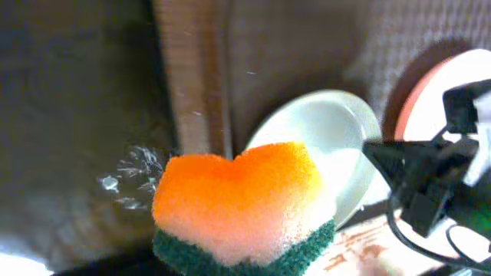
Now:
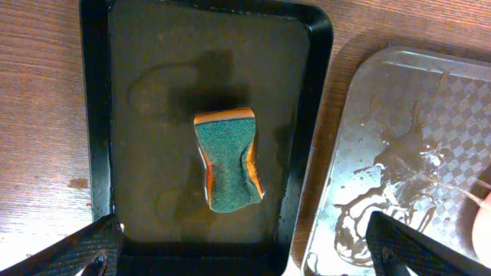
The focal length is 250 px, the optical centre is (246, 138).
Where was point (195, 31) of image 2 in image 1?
out of view
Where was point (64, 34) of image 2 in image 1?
out of view
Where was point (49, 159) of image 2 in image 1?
out of view
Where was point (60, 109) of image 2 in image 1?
out of view
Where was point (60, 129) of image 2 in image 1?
out of view
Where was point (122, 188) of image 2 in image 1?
out of view
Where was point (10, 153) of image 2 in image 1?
out of view
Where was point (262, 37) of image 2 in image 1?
out of view
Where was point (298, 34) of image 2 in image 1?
out of view
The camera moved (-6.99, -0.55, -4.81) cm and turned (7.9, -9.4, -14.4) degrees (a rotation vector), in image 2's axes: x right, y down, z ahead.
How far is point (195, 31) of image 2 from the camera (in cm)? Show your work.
Same point in image 1: out of view, so can't triangulate
Estimated depth: about 22.2 cm
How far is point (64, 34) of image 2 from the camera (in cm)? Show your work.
Same point in image 1: out of view, so can't triangulate
Estimated depth: about 21.0 cm
